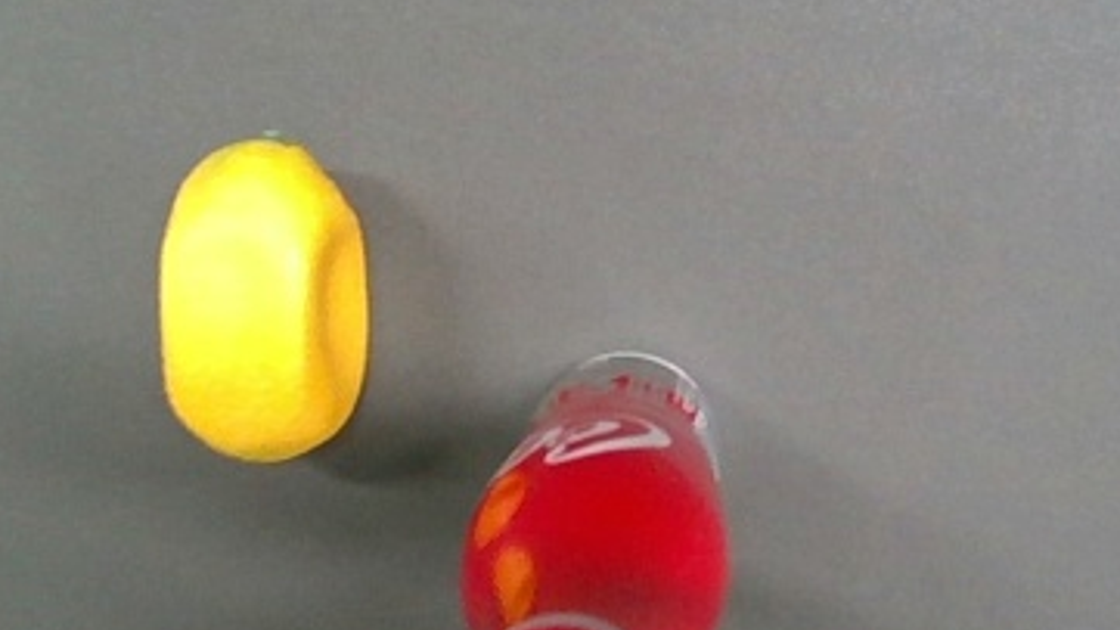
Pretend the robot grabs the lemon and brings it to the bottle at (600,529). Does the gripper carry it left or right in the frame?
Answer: right
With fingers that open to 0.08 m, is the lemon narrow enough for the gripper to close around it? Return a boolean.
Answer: true
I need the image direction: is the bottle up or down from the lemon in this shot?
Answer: down
